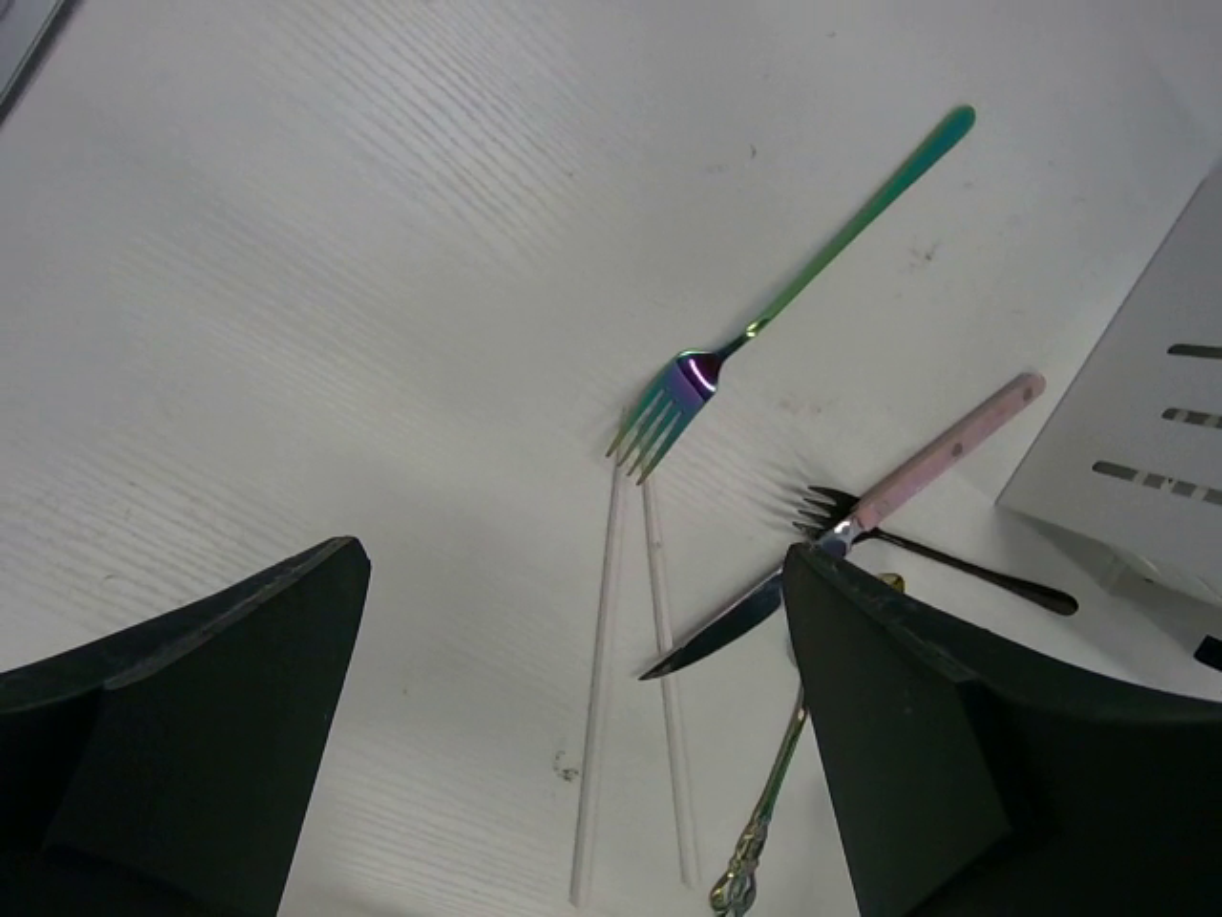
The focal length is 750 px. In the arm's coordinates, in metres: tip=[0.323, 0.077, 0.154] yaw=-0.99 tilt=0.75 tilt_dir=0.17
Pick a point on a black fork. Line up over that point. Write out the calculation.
Black fork: at (829, 505)
Going straight down, the gripper lands at: (459, 441)
Offset right in the picture ≈ 0.163 m
Offset up in the picture ≈ -0.038 m
Picture right, in the arm's axes = (cos(yaw), sin(yaw)) = (cos(-0.99), sin(-0.99)) = (0.549, -0.836)
Picture up, in the arm's axes = (-sin(yaw), cos(yaw)) = (0.836, 0.549)
Move = offset right × picture right + offset up × picture up = 0.163 × (0.549, -0.836) + (-0.038) × (0.836, 0.549) = (0.058, -0.157) m
New position = tip + move = (0.323, 0.077) + (0.058, -0.157) = (0.381, -0.080) m
Distance to move = √(0.058² + (-0.157)²) = 0.167 m
Lined up to begin with (within 0.02 m)? 0.167 ≥ 0.02, so no
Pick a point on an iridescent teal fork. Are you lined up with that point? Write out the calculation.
Iridescent teal fork: at (680, 390)
Going straight down, the gripper lands at: (459, 441)
Offset right in the picture ≈ 0.086 m
Offset up in the picture ≈ 0.016 m
Picture right, in the arm's axes = (cos(yaw), sin(yaw)) = (cos(-0.99), sin(-0.99)) = (0.549, -0.836)
Picture up, in the arm's axes = (-sin(yaw), cos(yaw)) = (0.836, 0.549)
Move = offset right × picture right + offset up × picture up = 0.086 × (0.549, -0.836) + 0.016 × (0.836, 0.549) = (0.061, -0.063) m
New position = tip + move = (0.323, 0.077) + (0.061, -0.063) = (0.384, 0.014) m
Distance to move = √(0.061² + (-0.063)²) = 0.088 m
Lined up (within 0.02 m)? 0.088 ≥ 0.02, so no
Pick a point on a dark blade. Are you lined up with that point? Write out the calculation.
Dark blade: at (753, 610)
Going straight down, the gripper lands at: (459, 441)
Offset right in the picture ≈ 0.126 m
Offset up in the picture ≈ -0.081 m
Picture right, in the arm's axes = (cos(yaw), sin(yaw)) = (cos(-0.99), sin(-0.99)) = (0.549, -0.836)
Picture up, in the arm's axes = (-sin(yaw), cos(yaw)) = (0.836, 0.549)
Move = offset right × picture right + offset up × picture up = 0.126 × (0.549, -0.836) + (-0.081) × (0.836, 0.549) = (0.001, -0.150) m
New position = tip + move = (0.323, 0.077) + (0.001, -0.150) = (0.324, -0.073) m
Distance to move = √(0.001² + (-0.150)²) = 0.150 m
Lined up (within 0.02 m)? 0.150 ≥ 0.02, so no
